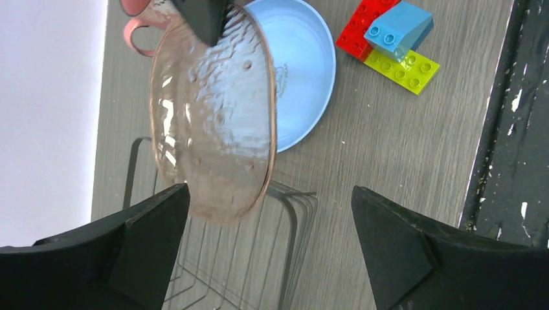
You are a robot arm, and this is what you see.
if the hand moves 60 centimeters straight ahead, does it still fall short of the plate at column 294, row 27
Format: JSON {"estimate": false}
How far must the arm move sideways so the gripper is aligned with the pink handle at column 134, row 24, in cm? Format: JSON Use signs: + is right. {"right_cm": -17.8}
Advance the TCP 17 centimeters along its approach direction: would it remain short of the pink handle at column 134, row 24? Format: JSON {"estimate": true}
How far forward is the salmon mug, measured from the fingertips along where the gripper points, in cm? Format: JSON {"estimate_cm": 27.3}
